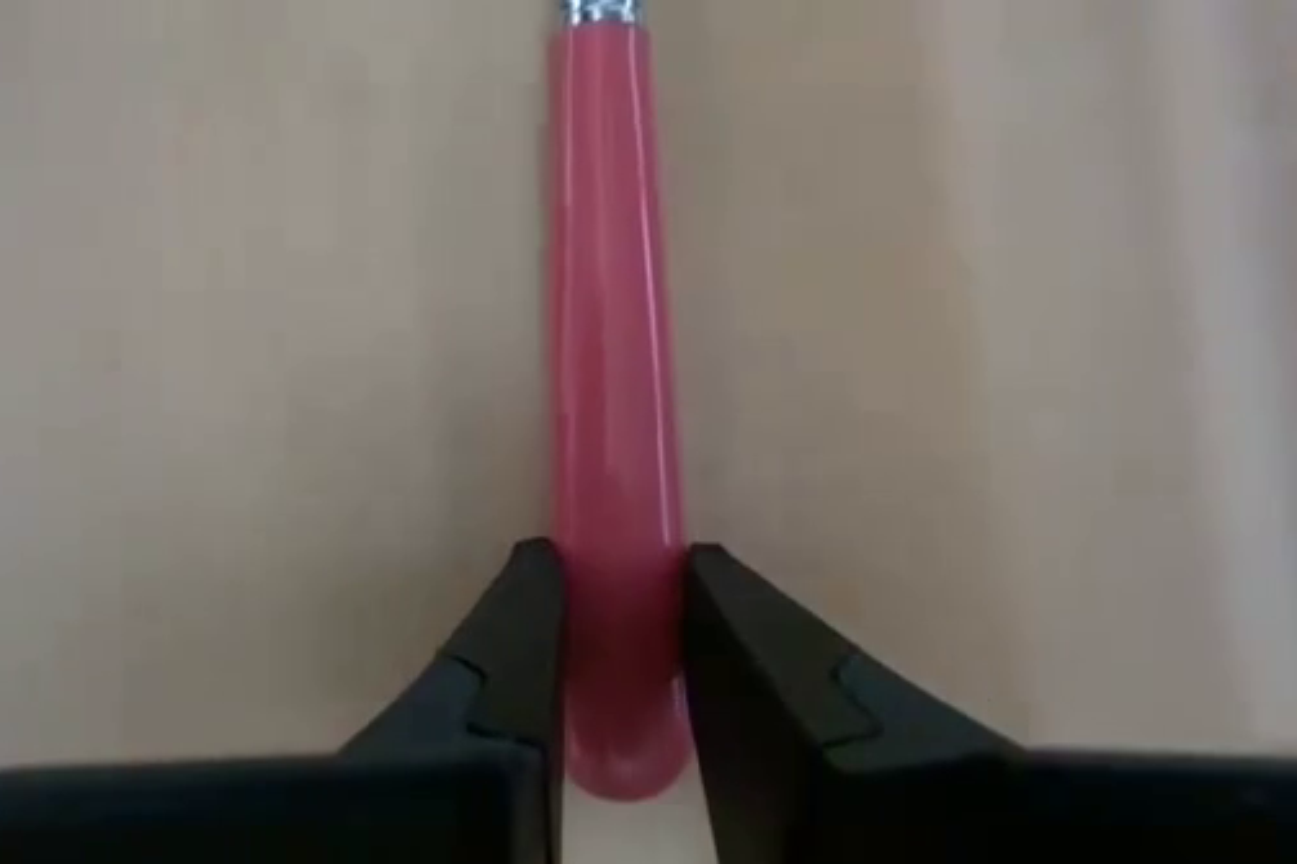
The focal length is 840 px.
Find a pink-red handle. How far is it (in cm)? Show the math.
Position in the image: (622, 545)
Endpoints: (557, 414), (673, 408)
Span in the image = sqrt((673 - 557)^2 + (414 - 408)^2) = 116 px
Real span: about 1.2 cm
Depth = focal length * real span / span in the image = 840 * 1.2 / 116 = 8.7 cm
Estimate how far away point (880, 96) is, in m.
0.09
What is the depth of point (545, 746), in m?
0.06
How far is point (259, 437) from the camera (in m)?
0.09
